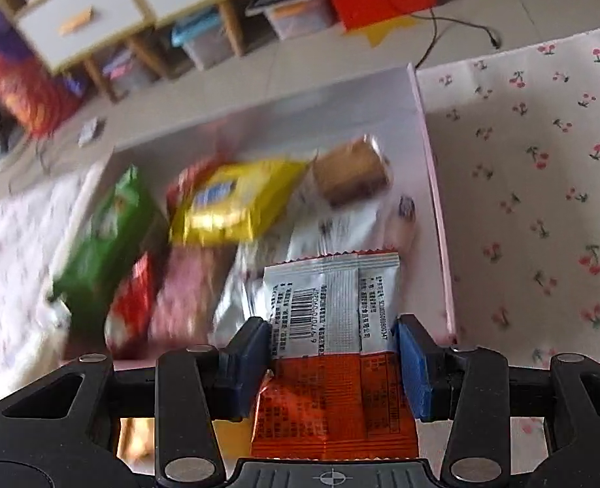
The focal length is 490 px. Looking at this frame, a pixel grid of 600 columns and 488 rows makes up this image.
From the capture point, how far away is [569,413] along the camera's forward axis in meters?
0.066

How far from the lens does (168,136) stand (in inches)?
14.44

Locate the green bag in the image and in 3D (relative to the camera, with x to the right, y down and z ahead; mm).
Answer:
[110,236], at (-124, -4, 303)

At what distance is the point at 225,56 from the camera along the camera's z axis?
47.09 inches

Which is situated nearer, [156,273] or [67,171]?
[156,273]

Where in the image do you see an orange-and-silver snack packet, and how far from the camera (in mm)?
(333, 347), 133 mm

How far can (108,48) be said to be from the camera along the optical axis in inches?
47.14

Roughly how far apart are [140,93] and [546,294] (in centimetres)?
130.2

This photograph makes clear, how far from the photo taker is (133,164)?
15.15 inches

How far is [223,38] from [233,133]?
912 mm

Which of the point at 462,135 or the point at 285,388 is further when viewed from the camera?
the point at 462,135

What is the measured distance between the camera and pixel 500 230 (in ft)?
0.838

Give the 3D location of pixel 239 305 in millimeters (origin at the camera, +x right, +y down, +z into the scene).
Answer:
(-32, 33, 257)

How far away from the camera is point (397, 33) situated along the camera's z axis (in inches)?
37.91

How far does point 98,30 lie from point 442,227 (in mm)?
1186

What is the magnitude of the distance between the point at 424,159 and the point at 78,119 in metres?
1.369

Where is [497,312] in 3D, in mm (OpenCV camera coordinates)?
(99, 36, 230)

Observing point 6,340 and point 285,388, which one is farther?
point 6,340

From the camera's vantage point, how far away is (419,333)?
0.376ft
